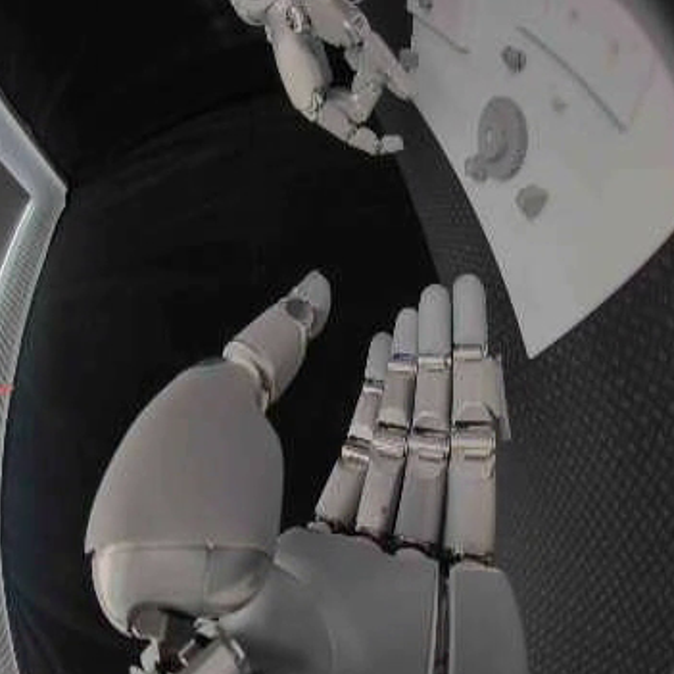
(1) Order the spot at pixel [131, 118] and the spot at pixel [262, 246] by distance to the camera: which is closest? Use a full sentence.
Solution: Comparing the spot at pixel [131, 118] with the spot at pixel [262, 246], the nearer to the camera is the spot at pixel [262, 246].
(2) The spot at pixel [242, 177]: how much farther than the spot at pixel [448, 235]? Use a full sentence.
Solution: In this image, the spot at pixel [242, 177] is behind the spot at pixel [448, 235] by roughly 68.3 centimetres.
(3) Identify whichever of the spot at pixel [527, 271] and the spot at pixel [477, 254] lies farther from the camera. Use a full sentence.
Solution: Looking at the spot at pixel [527, 271] and the spot at pixel [477, 254], the one further back is the spot at pixel [477, 254].
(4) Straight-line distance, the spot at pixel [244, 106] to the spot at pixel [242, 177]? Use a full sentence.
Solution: The distance of the spot at pixel [244, 106] from the spot at pixel [242, 177] is about 47.8 centimetres.
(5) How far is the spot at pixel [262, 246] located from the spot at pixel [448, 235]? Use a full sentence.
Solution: The Euclidean distance from the spot at pixel [262, 246] to the spot at pixel [448, 235] measures 71.5 centimetres.
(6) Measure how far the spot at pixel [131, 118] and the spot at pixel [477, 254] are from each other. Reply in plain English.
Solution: Straight-line distance, the spot at pixel [131, 118] to the spot at pixel [477, 254]: 183.3 centimetres.
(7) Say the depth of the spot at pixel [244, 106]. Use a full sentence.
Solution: The estimated depth of the spot at pixel [244, 106] from the camera is 116.3 centimetres.
